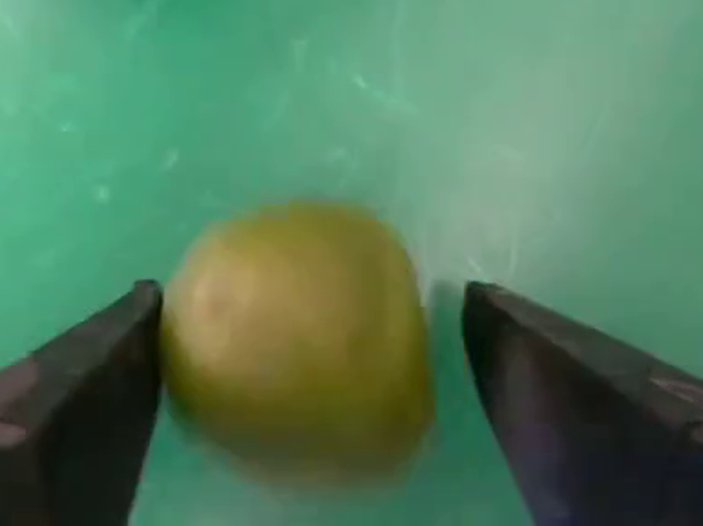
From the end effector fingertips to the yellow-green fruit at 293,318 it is 2.2 cm.
